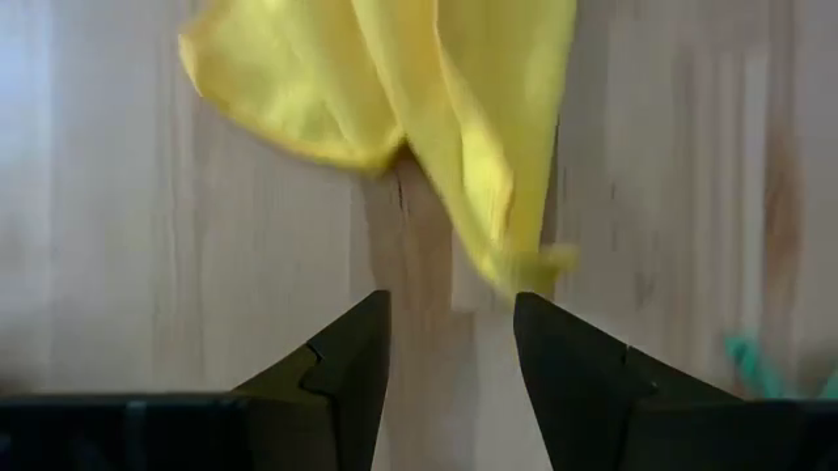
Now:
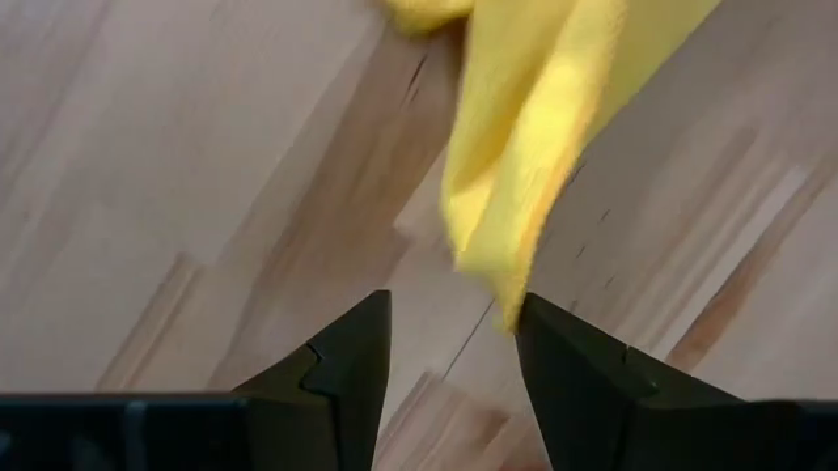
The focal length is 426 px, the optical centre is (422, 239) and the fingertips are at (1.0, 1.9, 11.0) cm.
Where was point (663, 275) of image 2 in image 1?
[701, 204]
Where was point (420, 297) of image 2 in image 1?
[500, 350]
